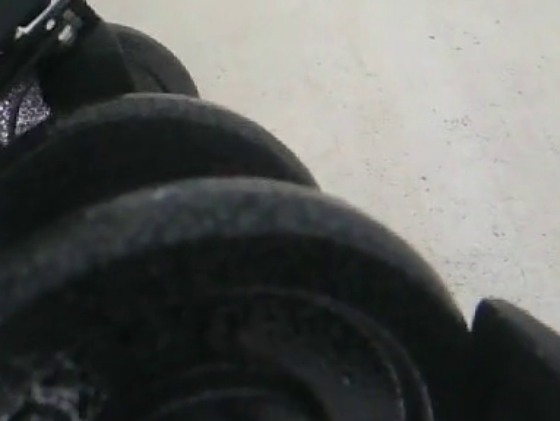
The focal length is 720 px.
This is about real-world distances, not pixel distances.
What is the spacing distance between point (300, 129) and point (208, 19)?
4.45 inches

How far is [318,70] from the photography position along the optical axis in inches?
13.58

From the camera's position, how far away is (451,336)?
0.103m

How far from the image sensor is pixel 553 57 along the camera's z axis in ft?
0.989

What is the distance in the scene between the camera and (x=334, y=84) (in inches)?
13.23

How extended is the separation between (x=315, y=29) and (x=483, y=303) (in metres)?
0.265

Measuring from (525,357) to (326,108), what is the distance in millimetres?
236

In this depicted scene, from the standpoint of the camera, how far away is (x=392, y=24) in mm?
346

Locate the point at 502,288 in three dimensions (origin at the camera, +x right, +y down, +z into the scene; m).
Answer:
(0.073, 0.026, 0.254)

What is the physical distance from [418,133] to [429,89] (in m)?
0.024

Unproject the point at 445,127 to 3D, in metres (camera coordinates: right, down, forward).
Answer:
(0.066, -0.034, 0.300)

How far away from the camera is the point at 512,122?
29.1 cm

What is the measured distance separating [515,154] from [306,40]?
0.125 metres

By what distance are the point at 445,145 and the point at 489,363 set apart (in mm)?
193

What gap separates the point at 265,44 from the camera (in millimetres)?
369

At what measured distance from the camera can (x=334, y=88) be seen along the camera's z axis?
0.334m

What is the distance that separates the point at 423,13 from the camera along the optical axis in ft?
1.123

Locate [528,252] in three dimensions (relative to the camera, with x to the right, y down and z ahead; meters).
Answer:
(0.084, 0.014, 0.258)
